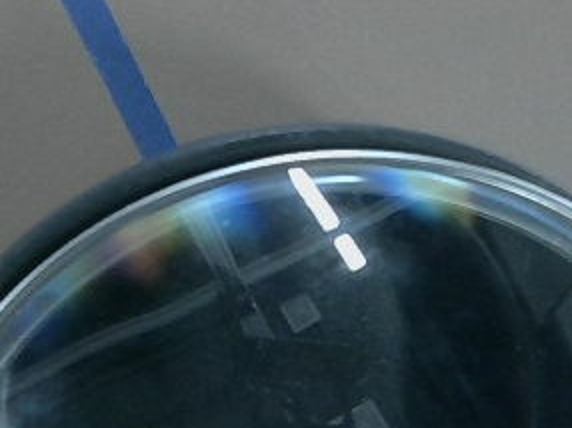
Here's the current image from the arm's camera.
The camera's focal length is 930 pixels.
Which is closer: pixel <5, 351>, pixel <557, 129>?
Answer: Pixel <5, 351>.
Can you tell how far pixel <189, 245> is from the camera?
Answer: About 20.7 centimetres.
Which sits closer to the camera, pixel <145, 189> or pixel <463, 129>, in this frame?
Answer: Pixel <145, 189>.
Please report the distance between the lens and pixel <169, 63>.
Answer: About 24.6 centimetres.
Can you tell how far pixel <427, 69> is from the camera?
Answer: About 25.4 centimetres.
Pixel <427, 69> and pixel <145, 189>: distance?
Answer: About 9.8 centimetres.
